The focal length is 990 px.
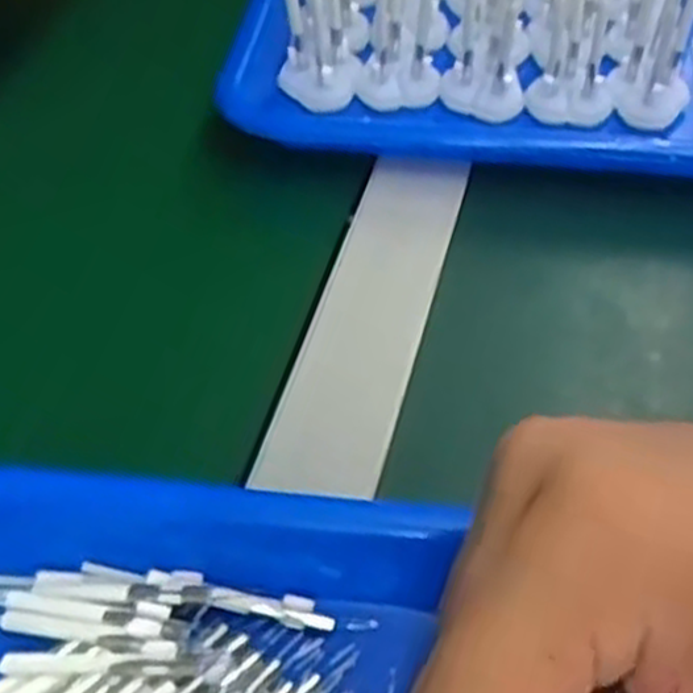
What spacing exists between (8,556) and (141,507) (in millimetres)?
40

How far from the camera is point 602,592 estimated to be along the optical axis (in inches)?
6.78

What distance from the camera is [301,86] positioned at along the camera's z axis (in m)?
0.43

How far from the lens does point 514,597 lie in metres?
0.18

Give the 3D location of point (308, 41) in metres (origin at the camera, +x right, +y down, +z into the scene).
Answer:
(-0.016, -0.133, 0.419)

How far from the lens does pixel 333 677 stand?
0.28 m

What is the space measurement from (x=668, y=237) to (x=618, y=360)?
0.215 ft

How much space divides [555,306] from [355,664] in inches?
6.14

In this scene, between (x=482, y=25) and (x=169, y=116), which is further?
(x=169, y=116)

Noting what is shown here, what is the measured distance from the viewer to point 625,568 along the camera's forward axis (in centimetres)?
17.3

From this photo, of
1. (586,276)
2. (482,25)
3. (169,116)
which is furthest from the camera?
(169,116)

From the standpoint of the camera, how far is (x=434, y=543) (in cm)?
28.0

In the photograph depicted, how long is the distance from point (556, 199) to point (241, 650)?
21.8 cm

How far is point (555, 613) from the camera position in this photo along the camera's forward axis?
0.17 meters

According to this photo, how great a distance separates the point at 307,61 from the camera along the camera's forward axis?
0.43 meters

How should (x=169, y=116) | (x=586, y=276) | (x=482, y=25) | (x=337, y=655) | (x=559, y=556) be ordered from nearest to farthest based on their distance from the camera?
(x=559, y=556)
(x=337, y=655)
(x=586, y=276)
(x=482, y=25)
(x=169, y=116)

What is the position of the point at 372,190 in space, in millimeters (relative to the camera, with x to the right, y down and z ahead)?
(11, -65, 406)

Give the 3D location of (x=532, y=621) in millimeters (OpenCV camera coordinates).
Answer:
(32, 46, 174)

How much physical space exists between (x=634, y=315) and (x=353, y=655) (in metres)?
0.16

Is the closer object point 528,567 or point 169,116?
point 528,567

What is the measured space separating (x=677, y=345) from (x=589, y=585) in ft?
0.67

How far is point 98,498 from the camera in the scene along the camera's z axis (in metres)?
0.30

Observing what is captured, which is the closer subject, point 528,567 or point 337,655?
point 528,567
